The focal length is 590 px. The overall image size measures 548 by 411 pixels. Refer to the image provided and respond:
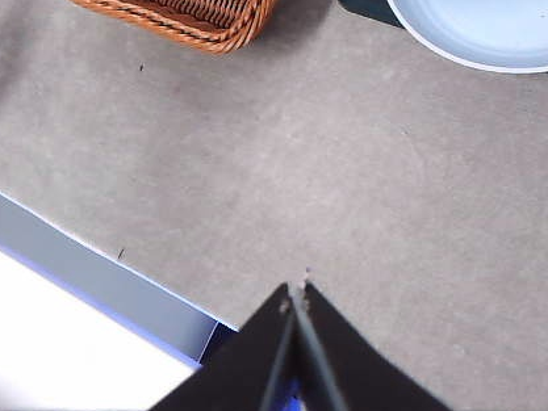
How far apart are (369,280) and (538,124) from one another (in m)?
0.150

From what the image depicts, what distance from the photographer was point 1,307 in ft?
1.848

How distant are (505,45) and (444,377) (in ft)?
0.718

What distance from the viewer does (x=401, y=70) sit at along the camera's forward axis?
0.418 metres

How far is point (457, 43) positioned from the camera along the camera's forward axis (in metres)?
0.391

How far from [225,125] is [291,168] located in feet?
0.223

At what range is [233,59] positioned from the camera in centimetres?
47.3

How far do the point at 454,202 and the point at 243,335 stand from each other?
31.2 centimetres

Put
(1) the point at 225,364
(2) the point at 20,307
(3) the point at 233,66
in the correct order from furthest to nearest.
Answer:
(2) the point at 20,307
(3) the point at 233,66
(1) the point at 225,364

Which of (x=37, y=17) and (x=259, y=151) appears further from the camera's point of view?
(x=37, y=17)

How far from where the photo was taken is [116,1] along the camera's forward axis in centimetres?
44.6

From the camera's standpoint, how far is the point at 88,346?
526mm

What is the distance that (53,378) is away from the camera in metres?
0.526

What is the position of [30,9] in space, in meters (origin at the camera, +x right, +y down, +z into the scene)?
(-0.230, -0.186, 0.568)

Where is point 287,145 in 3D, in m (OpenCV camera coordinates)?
(0.010, -0.045, 0.442)

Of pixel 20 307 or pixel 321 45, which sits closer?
pixel 321 45

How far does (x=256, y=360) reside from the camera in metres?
0.094

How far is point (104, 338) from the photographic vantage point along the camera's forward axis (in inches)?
20.61

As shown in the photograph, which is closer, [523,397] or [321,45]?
[523,397]

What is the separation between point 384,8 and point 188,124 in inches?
6.96

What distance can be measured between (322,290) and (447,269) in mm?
86

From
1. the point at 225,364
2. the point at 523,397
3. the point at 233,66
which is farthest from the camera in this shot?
the point at 233,66

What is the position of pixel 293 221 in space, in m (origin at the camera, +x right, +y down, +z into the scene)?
(0.014, 0.011, 0.431)
